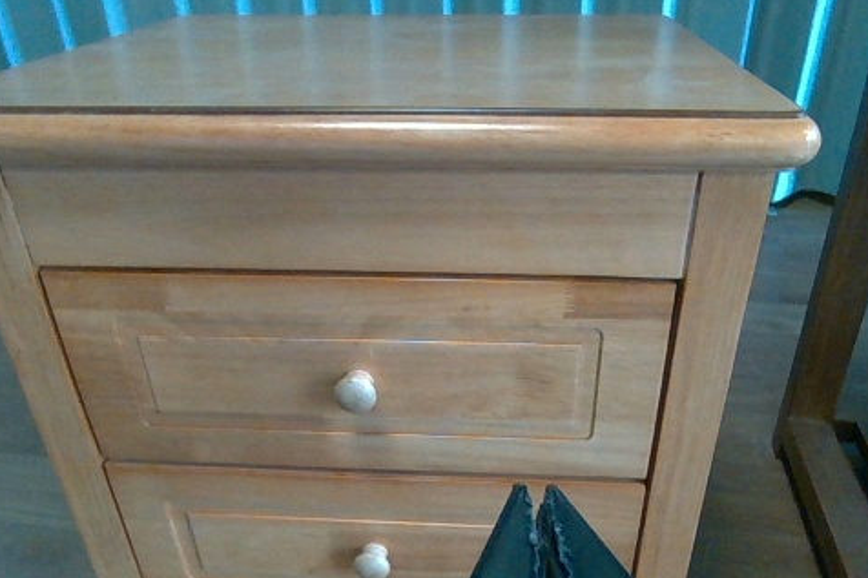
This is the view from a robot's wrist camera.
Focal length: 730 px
Question: Determine the length of the drawer at (520, 376). Roughly is fine.
Answer: 36cm

